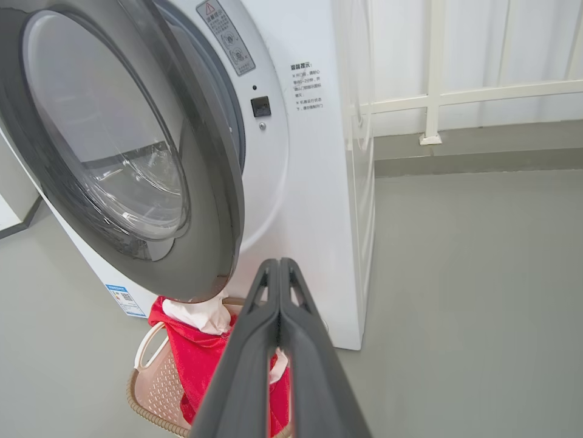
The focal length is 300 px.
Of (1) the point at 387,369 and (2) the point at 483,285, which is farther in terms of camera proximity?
(2) the point at 483,285

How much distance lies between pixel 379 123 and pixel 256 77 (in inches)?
43.18

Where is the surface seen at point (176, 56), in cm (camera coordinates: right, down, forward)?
(-8.6, -12.1, 22.3)

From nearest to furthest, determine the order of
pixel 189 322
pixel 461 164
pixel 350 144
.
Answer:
pixel 350 144
pixel 189 322
pixel 461 164

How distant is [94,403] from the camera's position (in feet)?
1.86

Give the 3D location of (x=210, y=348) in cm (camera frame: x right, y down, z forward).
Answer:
(-14.7, 23.2, 51.1)

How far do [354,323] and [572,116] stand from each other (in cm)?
129.5

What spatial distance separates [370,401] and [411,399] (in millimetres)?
68

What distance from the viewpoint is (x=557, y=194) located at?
93.0cm

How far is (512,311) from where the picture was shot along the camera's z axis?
24.02 inches

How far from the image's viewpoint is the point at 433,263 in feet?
2.52

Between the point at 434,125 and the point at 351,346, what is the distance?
38.31 inches

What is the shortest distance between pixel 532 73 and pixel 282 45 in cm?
121.0

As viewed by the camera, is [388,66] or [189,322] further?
[388,66]

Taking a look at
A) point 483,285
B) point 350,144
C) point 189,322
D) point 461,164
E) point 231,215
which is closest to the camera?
point 231,215

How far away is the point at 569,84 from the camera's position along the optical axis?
1.07 metres

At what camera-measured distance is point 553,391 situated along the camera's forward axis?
467 mm

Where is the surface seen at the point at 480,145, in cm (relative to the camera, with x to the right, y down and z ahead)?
(68.8, -26.8, 115.3)

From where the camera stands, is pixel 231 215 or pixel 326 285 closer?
pixel 231 215

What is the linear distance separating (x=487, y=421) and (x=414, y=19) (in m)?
1.24

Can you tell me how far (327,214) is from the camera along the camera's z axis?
0.41m

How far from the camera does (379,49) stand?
3.964 feet

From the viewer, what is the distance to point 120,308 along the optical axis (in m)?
0.82
